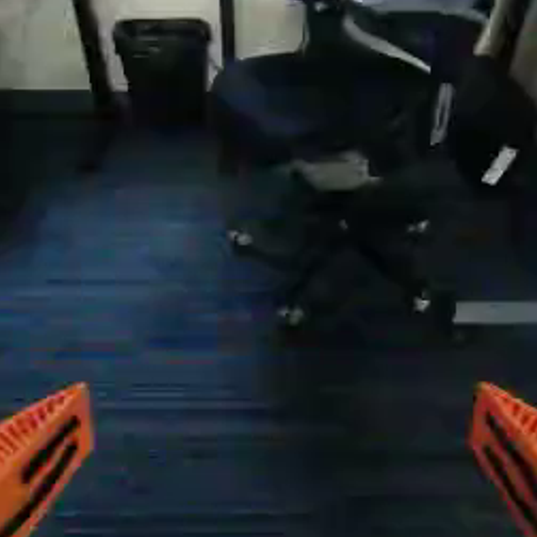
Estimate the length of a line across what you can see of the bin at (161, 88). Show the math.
True size ~ 43.1 cm
Opposite edges: (161, 18), (161, 128)
Apparent size = 128 - 18 = 110 px
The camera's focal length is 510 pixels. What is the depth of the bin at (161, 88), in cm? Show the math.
Distance = focal length * true size / apparent size = 510 * 43.1 / 110 = 199.8 cm
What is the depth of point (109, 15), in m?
2.096
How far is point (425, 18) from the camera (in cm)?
81.2
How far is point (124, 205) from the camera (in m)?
1.805
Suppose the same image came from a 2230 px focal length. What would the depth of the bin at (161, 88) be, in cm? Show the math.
Distance = focal length * true size / apparent size = 2230 * 43.1 / 110 = 873.8 cm
